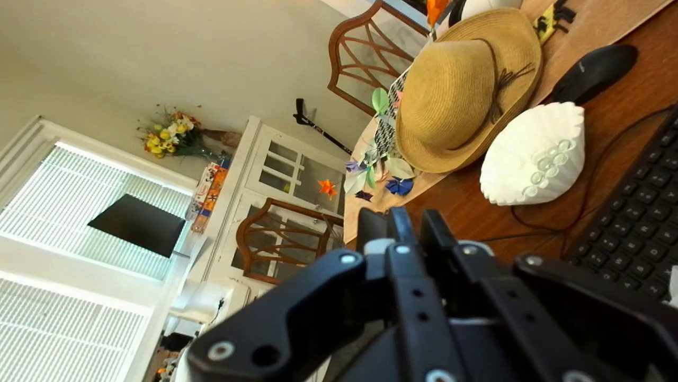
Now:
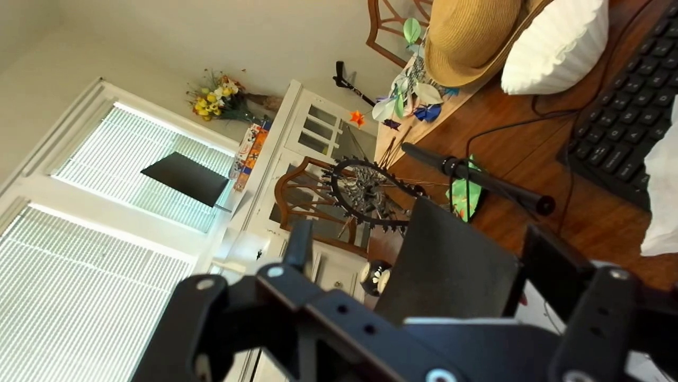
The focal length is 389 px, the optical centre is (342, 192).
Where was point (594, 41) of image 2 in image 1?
[573, 163]
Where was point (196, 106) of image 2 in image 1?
[148, 143]
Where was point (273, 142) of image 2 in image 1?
[232, 182]
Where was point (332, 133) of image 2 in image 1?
[294, 169]
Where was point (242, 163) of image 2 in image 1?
[200, 204]
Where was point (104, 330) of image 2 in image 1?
out of view
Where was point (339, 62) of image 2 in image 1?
[299, 100]
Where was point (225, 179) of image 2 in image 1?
[182, 221]
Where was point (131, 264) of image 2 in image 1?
[77, 322]
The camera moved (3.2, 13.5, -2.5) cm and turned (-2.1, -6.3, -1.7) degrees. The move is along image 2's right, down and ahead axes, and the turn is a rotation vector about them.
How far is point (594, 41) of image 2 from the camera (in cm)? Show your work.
In image 1: (573, 163)
Lens distortion: small
Corrected for the turn = (573, 163) rotated by (2.1, 6.3, 1.7) degrees = (637, 154)
Parallax in y = 154 - 41 = 113 px
Pixels from centre = 154 - 192 = -38 px
Depth = (focal length × move down - pixels from centre × move ahead) / parallax = (389 × 13.5 - (-38) × (-2.5)) / 113 = (5251.5 - 95) / 113 = 5156.5 / 113 = 45.6 cm
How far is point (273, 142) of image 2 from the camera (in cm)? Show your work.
In image 1: (232, 182)
Lens distortion: small
Corrected for the turn = (232, 182) rotated by (2.1, 6.3, 1.7) degrees = (277, 166)
Parallax in y = 166 - 142 = 24 px
Pixels from centre = 166 - 192 = -26 px
Depth = (focal length × move down - pixels from centre × move ahead) / parallax = (389 × 13.5 - (-26) × (-2.5)) / 24 = (5251.5 - 65) / 24 = 5186.5 / 24 = 216.1 cm
